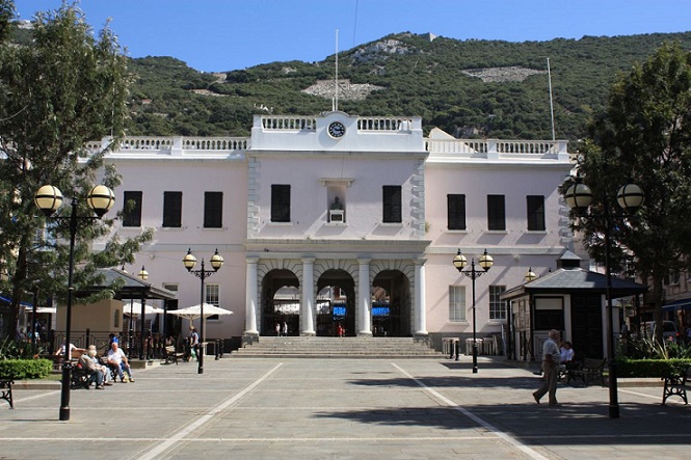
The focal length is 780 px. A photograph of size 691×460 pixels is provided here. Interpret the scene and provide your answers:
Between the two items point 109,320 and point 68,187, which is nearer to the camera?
point 68,187

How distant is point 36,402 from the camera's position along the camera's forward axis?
16641 millimetres

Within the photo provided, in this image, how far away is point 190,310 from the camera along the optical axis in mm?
34656

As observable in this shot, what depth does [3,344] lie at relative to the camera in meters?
21.3

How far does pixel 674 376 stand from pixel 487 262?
1385 cm

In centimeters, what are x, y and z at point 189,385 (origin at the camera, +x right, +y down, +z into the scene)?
(-415, 415, 2075)

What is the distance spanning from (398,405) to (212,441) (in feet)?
18.6

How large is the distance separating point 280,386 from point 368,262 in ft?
66.9

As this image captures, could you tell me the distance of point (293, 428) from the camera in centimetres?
1242

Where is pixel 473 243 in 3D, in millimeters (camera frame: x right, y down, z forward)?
(6912, 731, 42188)

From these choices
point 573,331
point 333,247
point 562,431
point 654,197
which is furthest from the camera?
point 333,247

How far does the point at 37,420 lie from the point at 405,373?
14.6 metres

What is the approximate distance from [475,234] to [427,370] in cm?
1565

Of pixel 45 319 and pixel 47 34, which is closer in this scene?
pixel 47 34

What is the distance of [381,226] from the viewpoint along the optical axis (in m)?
40.9

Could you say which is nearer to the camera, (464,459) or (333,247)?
(464,459)

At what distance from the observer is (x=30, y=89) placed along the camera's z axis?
23766 mm

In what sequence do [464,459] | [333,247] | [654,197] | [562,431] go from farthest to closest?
1. [333,247]
2. [654,197]
3. [562,431]
4. [464,459]

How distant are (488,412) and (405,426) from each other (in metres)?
2.52

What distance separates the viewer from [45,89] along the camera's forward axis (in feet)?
76.9

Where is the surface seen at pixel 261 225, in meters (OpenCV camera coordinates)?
(-4.36, -0.22, 40.44)

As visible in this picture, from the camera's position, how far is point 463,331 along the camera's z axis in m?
41.4

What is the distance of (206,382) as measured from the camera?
2172 cm
